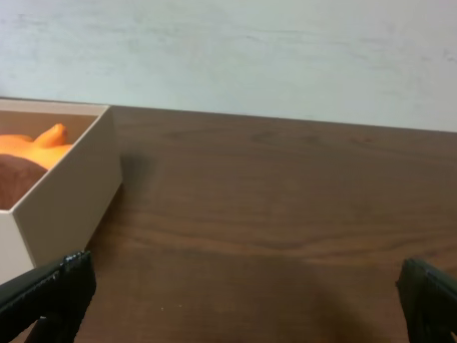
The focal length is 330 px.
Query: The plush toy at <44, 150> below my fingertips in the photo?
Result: No
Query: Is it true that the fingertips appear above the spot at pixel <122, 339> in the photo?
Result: Yes
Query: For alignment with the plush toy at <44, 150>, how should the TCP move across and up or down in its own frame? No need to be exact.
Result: 21 cm left and 6 cm down
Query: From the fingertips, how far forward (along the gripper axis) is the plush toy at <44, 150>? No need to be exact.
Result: Roughly 24 cm
